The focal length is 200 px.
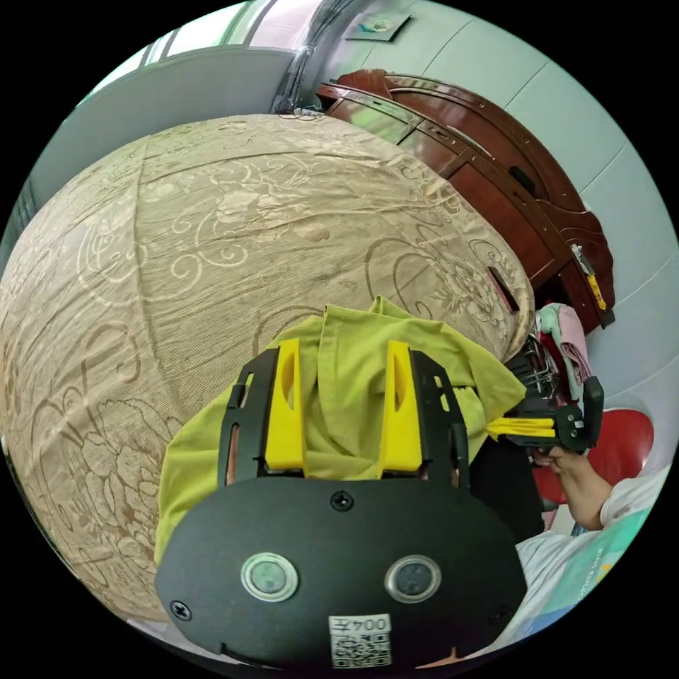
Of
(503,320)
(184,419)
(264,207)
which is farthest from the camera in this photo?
(503,320)

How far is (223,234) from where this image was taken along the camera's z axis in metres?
0.331

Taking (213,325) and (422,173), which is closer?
(213,325)

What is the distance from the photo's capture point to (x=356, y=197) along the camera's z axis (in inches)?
22.52

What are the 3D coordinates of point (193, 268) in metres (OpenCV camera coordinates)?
(-0.272, -0.138, 0.282)

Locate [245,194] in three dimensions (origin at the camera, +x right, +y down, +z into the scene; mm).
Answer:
(-262, -400, 398)

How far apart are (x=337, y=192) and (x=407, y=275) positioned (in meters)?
0.378

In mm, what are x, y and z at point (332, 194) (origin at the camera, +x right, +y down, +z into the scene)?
(-37, -480, 526)

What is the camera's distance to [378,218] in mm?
557

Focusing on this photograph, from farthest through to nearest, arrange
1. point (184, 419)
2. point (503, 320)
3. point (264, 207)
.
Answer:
point (503, 320) → point (264, 207) → point (184, 419)

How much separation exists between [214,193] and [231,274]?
320mm

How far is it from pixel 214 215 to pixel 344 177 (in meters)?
0.539

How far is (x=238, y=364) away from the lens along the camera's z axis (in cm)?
25.7

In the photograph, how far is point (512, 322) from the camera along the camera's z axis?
620mm

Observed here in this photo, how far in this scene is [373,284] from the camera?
0.403m

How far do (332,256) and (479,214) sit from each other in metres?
1.037

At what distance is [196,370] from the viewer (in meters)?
0.231

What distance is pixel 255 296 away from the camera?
0.305 m

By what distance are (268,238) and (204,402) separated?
33.2cm

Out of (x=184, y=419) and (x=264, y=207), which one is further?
(x=264, y=207)

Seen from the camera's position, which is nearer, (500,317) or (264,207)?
(264,207)

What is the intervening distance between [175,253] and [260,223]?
0.195 m

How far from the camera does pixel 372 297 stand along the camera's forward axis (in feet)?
1.258
